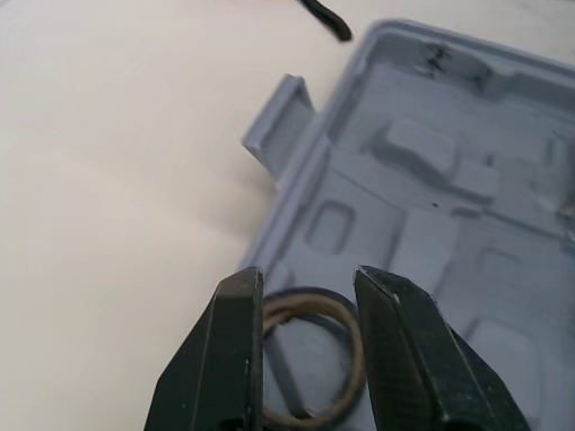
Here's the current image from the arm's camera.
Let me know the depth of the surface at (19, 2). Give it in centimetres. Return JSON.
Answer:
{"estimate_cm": 24.5}
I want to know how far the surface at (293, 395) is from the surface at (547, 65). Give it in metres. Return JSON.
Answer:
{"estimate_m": 0.185}
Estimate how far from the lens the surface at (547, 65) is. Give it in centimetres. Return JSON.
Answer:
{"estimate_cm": 20.6}
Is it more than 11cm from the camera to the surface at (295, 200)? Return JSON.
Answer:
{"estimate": true}
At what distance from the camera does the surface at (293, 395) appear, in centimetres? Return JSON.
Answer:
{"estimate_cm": 12.2}
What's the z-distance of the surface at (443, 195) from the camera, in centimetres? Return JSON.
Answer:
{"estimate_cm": 17.2}
